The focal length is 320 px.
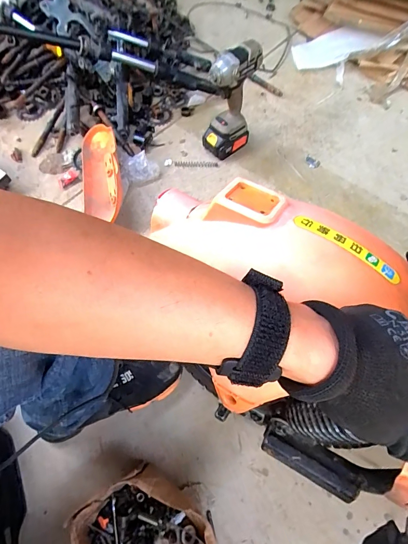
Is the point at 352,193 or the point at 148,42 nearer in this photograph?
the point at 352,193

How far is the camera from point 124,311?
0.153 m

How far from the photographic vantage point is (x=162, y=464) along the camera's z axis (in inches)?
22.17

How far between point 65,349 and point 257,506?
54.2 centimetres

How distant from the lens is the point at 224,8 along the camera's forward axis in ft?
3.908

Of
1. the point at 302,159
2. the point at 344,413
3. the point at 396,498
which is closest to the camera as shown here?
the point at 344,413

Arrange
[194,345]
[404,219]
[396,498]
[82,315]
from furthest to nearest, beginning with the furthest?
1. [404,219]
2. [396,498]
3. [194,345]
4. [82,315]

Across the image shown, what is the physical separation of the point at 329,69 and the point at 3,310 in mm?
1254

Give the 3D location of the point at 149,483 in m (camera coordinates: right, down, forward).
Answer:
(-0.083, 0.320, 0.488)

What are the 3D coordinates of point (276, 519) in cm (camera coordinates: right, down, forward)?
(12.0, 41.1, 53.3)

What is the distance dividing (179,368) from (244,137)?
63.0cm

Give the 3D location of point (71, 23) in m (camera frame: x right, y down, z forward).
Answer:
(-0.394, -0.738, 0.956)

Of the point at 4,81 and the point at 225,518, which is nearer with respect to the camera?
the point at 225,518

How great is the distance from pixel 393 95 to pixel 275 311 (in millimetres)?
1172

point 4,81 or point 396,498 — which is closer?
point 396,498

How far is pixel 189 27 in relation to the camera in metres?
1.140

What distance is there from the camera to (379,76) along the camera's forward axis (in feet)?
3.474

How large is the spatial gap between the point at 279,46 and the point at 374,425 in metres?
1.284

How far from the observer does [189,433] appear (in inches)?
23.29

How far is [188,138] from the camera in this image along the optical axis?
91.8cm

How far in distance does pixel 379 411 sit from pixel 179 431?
0.474m

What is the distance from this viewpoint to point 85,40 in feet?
2.818

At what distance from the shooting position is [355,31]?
107.9 centimetres
